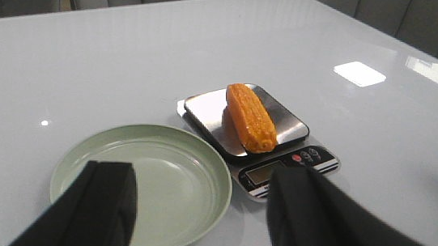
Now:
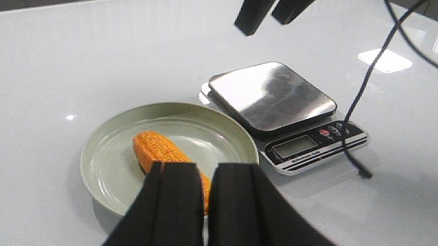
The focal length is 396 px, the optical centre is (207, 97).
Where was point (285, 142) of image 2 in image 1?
[258, 167]
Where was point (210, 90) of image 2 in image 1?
[186, 111]
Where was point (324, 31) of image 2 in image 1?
[299, 50]
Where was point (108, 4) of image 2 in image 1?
[87, 16]
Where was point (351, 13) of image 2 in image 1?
[326, 33]
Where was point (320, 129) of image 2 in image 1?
[292, 154]
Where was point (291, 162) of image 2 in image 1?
[263, 188]
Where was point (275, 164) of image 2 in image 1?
[248, 191]
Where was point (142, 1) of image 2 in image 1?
[120, 13]
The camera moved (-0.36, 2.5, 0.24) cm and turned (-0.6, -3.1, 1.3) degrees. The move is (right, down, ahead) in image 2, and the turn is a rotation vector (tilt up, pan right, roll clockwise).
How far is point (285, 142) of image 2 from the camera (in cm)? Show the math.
In image 1: (258, 167)
Lens distortion: small
Without the rotation = (258, 167) rotated by (0.6, 3.1, -1.3) degrees = (281, 162)
Shift in y = 162 − 142 = 20 px
Pixels from centre = 162 − 97 = 65 px
Depth = (focal length × move down − pixels from centre × move ahead) ÷ shift = (396 × 2.5 − 65 × 0.24) ÷ 20 = (990 − 15.6) ÷ 20 = 974.4 ÷ 20 = 48.7 cm
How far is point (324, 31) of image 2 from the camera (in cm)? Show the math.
In image 1: (299, 50)
Lens distortion: small
Without the rotation = (299, 50) rotated by (0.6, 3.1, -1.3) degrees = (321, 43)
Shift in y = 43 − 31 = 12 px
Pixels from centre = 43 − 97 = -54 px
Depth = (focal length × move down − pixels from centre × move ahead) ÷ shift = (396 × 2.5 − (-54) × 0.24) ÷ 12 = (990 − (-12.96)) ÷ 12 = 1002.96 ÷ 12 = 83.6 cm
